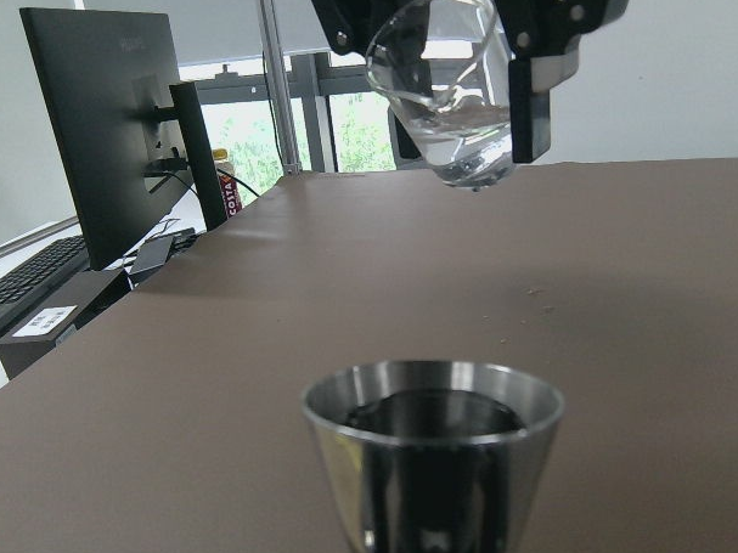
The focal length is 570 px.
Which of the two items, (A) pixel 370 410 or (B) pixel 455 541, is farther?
(A) pixel 370 410

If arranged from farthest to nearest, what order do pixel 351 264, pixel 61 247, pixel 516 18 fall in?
pixel 61 247, pixel 351 264, pixel 516 18

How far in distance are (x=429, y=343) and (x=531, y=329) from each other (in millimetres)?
103

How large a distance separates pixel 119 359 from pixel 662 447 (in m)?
0.51

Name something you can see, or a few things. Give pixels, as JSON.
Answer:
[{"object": "distant cup", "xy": [230, 190]}]

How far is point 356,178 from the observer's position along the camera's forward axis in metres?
1.17

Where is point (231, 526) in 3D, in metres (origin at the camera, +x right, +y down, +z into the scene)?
(-0.091, 0.166, 0.374)

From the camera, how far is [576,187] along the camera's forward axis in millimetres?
962

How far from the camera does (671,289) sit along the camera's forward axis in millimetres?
604

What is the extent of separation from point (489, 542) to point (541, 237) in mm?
719

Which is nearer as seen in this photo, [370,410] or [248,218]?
[370,410]

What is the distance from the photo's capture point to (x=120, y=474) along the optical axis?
1.413 feet

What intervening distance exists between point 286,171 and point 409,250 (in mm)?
544

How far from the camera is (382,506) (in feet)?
0.30

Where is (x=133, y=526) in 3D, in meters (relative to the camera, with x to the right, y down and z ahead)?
(-0.159, 0.169, 0.382)

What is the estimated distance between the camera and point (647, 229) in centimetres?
76.1

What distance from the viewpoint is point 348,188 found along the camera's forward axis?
3.610 ft

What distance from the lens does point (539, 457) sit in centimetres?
9.5
